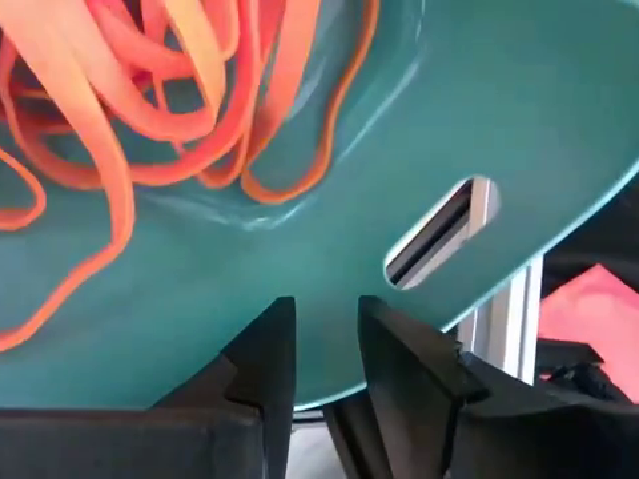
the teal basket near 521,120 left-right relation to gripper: right
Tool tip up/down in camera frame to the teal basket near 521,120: up
